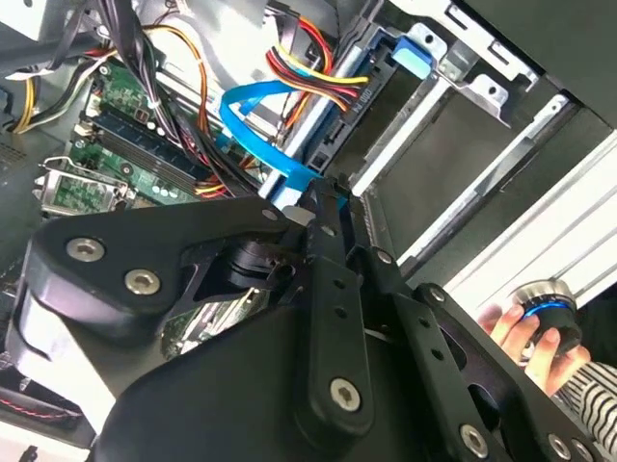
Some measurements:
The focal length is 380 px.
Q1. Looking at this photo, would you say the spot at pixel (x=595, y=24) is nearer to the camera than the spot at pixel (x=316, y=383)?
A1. no

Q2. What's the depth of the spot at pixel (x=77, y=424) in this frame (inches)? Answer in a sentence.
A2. The depth is 12.1 in.

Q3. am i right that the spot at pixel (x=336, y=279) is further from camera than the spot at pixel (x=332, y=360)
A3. yes

